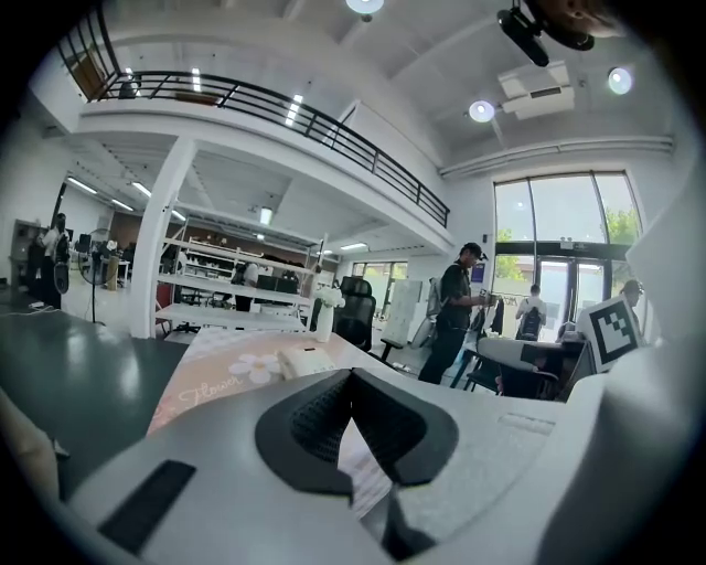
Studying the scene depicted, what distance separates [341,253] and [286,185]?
10.925 ft

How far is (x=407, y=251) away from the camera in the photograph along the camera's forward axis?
4775mm

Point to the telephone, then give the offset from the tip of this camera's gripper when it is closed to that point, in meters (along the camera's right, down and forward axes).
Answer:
[307, 359], offset (-0.132, 0.158, 0.321)

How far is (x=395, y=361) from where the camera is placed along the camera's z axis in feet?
8.857

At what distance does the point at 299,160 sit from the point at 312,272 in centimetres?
145.9

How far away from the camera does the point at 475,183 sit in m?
3.356

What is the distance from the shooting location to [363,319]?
155.9 centimetres

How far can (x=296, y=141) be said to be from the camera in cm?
163.7

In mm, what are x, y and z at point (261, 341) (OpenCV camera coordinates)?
(-378, 246, 632)

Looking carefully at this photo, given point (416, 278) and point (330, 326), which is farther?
point (416, 278)

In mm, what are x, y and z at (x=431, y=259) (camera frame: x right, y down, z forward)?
(2123, -621, 4152)

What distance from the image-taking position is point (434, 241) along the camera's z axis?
11.136 ft

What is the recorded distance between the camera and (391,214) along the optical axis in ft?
8.696

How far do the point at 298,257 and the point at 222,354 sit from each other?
5.578 meters

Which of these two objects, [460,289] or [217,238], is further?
[217,238]

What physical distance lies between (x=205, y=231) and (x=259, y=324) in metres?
5.405

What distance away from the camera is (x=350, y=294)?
155.6cm
